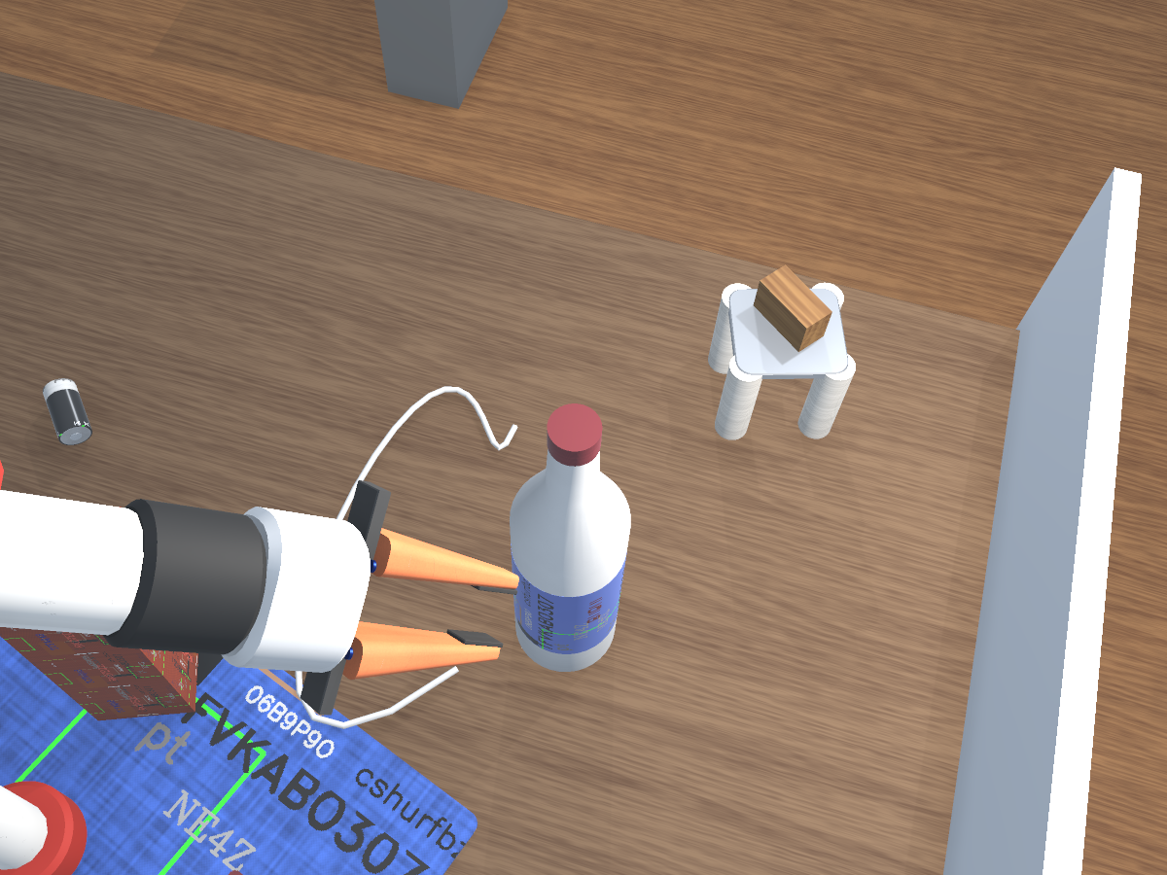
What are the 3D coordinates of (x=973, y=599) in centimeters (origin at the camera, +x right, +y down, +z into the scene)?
(30.4, 12.6, 92.5)

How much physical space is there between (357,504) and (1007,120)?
2.155 metres

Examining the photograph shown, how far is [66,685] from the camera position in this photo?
0.785 m

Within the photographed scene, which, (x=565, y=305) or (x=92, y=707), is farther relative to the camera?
(x=565, y=305)

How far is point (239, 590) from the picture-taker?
1.331ft

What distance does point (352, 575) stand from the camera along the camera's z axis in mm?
434

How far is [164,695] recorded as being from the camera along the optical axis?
0.822m

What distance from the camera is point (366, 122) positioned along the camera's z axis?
225.0 cm

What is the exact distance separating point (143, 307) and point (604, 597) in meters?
0.521

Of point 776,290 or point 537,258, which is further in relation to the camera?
point 537,258

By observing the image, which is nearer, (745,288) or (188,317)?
(745,288)

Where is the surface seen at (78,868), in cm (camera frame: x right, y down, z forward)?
(-34.3, 29.3, 80.6)

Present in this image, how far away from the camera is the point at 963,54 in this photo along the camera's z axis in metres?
2.388

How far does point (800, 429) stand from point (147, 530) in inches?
26.91

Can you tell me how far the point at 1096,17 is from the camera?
245.5 centimetres

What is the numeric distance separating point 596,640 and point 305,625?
0.440 metres

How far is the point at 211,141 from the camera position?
3.713ft
